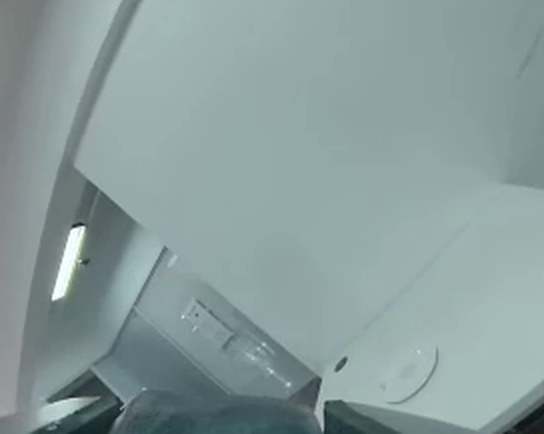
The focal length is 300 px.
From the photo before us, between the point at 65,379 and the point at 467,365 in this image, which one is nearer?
the point at 467,365

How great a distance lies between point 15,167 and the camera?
134.6 cm

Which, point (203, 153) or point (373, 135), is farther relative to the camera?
point (203, 153)

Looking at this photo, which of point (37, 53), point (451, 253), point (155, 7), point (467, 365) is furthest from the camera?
point (37, 53)

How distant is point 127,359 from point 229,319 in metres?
2.258

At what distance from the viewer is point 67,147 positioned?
1207mm

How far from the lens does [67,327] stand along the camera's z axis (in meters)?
3.997

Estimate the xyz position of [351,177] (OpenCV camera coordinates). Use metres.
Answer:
(0.248, -0.127, 0.959)

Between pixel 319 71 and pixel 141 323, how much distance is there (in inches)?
170.34

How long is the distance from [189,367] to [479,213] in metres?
4.292

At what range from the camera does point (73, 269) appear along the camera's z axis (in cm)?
310.2

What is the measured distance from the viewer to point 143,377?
430.2 centimetres

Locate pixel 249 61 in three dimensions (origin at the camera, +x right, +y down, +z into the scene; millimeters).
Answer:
(-65, -527, 980)

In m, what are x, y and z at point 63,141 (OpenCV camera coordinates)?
(-0.956, -0.385, 1.202)

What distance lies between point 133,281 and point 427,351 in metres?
4.086

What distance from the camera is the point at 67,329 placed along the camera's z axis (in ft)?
13.203

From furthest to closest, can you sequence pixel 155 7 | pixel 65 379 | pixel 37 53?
pixel 65 379, pixel 37 53, pixel 155 7

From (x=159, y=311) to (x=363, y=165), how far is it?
3847 millimetres

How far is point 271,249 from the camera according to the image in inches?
42.11

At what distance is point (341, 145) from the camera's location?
0.951 metres

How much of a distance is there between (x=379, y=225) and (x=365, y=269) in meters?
0.151

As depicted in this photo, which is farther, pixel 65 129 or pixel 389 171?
pixel 65 129

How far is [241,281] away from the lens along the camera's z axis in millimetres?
1121
